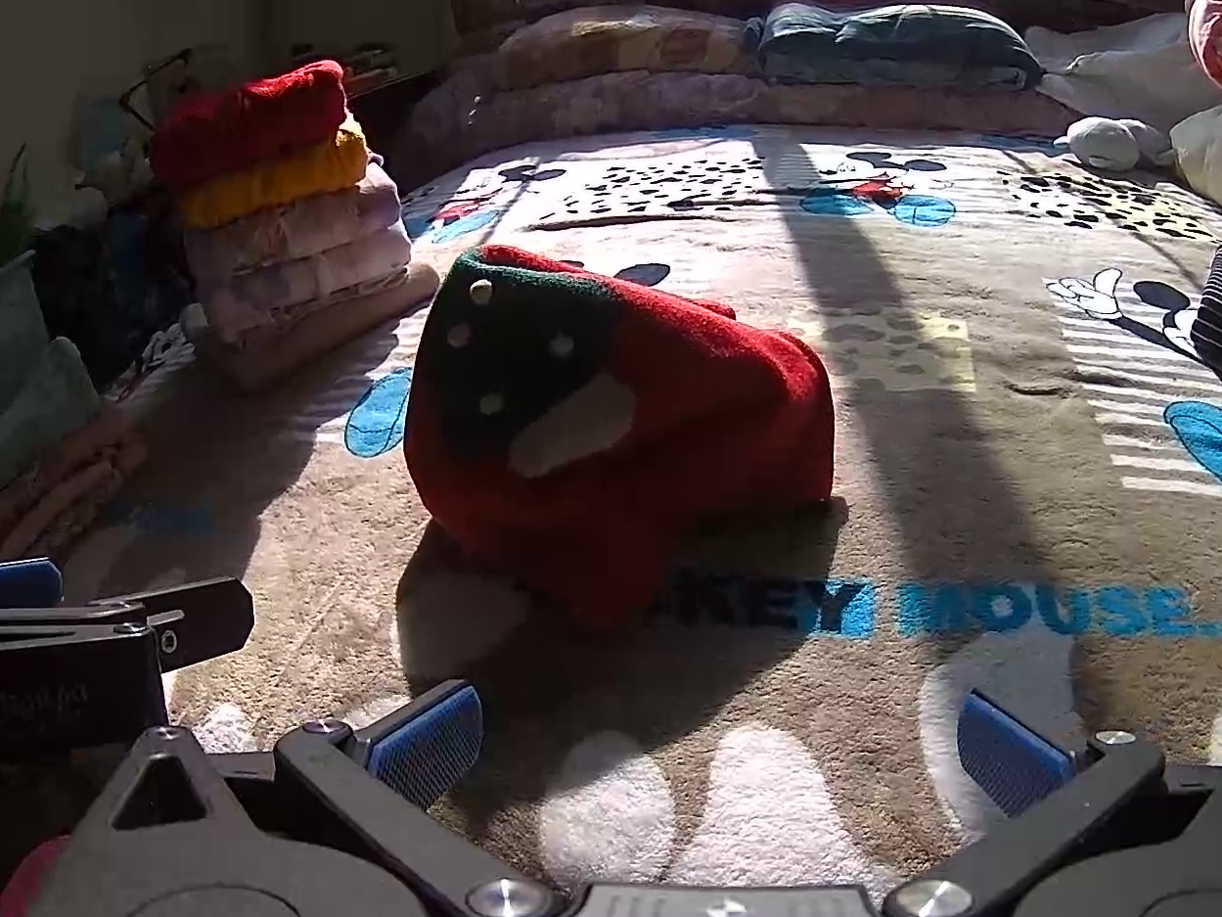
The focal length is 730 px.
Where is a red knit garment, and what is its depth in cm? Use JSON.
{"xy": [584, 418], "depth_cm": 34.4}
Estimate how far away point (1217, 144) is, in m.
0.80
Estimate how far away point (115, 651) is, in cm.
8.7
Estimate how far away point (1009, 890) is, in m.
0.06
